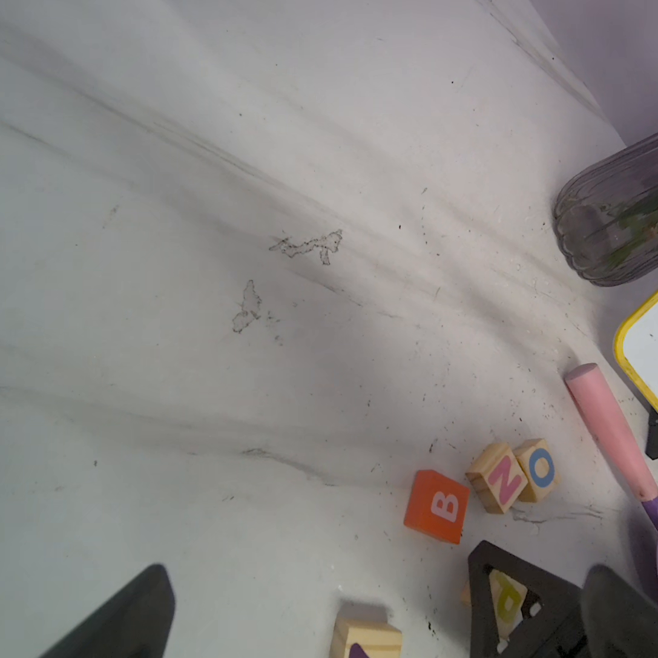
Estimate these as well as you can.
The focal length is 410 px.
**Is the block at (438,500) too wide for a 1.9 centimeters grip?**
yep

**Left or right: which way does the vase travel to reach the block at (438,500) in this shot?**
left

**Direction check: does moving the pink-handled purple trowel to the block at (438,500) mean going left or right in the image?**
left

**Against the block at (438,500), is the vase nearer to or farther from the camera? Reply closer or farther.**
farther

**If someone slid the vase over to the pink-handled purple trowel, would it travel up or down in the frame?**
down

